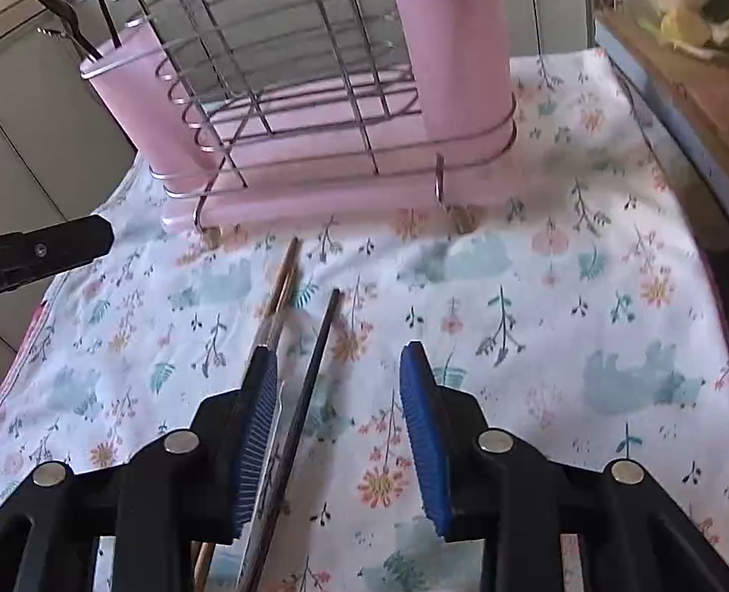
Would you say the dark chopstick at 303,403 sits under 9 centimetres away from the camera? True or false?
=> false
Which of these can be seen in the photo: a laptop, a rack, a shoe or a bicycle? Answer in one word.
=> Rack
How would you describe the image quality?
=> The picture is somewhat soft and grainy, but the main objects are still clear.
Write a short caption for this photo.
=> Gripper over thin sticks on patterned cloth
